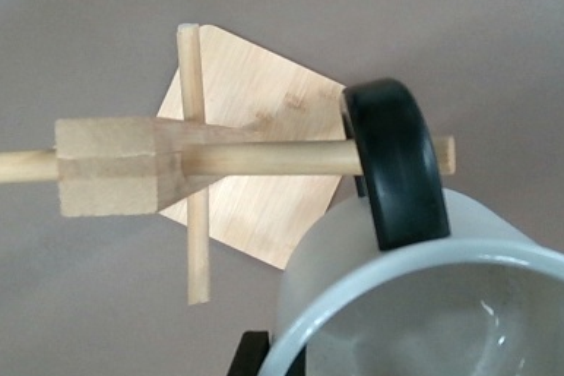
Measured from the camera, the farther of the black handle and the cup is the cup.
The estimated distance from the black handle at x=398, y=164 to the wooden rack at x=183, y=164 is 3 in.
